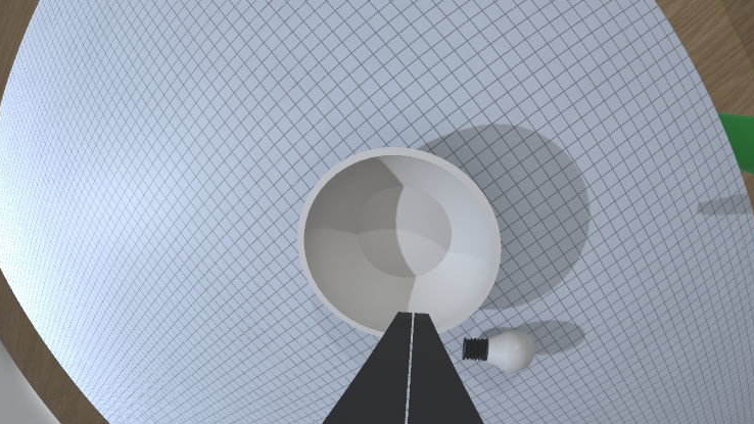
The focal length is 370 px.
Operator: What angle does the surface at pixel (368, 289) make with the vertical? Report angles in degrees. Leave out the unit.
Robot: 44
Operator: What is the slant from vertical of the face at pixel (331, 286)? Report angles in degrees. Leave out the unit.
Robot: 23
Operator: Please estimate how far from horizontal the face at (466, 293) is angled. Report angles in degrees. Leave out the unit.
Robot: 63
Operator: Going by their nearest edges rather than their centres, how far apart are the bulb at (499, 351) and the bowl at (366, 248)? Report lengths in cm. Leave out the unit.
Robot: 2.9
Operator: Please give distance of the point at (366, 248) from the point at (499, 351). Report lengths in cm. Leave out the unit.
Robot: 11.5
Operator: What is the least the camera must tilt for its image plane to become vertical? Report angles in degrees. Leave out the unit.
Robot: 71
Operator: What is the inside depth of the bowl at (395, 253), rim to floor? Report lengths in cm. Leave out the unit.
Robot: 3.4
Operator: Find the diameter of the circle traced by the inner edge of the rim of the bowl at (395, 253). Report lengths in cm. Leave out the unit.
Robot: 11.1
